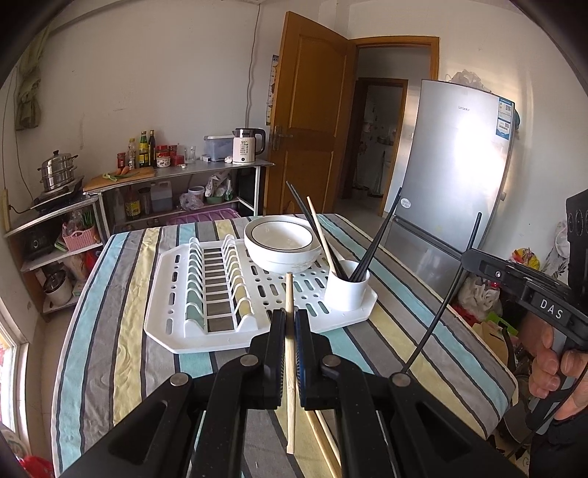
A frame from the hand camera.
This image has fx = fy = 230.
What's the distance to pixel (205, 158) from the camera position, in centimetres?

142.6 centimetres.

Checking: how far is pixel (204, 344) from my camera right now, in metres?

0.274 metres.

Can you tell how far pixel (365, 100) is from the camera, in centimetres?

274.4 centimetres.

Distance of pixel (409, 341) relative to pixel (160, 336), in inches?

15.5 inches.

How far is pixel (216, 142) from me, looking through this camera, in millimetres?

1340 millimetres.

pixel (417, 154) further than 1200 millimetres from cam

Nope.

